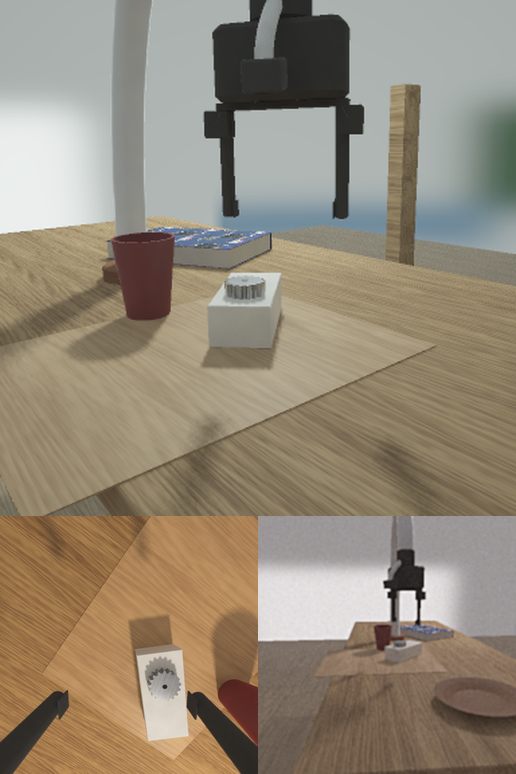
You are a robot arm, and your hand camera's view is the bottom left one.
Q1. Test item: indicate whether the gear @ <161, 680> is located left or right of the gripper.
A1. That's right.

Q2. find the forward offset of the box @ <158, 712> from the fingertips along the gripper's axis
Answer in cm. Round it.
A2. 8cm.

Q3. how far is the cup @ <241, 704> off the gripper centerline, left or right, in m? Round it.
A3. Roughly 0.15m right.

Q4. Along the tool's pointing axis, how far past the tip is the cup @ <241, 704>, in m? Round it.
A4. Still 0.07m.

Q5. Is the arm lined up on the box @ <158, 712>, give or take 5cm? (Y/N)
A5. N

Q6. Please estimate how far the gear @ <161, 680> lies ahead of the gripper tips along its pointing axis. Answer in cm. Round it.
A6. Around 7cm forward.

